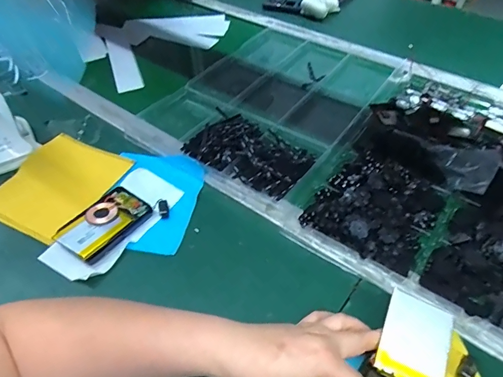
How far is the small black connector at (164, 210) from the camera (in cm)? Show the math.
Edge pixels: (162, 199), (165, 218)
Actual size ≈ 2.7 cm
Size in pixels = √((165 − 162)² + (218 − 199)²) = 19 px
Focal length ≈ 370 px
Distance = focal length × actual size ÷ size in pixels = 370 × 2.7 ÷ 19 = 52.6 cm
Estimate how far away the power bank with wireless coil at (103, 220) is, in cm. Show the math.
Edge pixels: (70, 252), (137, 196)
Actual size ≈ 11.2 cm
Size in pixels = √((137 − 70)² + (252 − 196)²) = 87 px
Distance = focal length × actual size ÷ size in pixels = 370 × 11.2 ÷ 87 = 47.6 cm
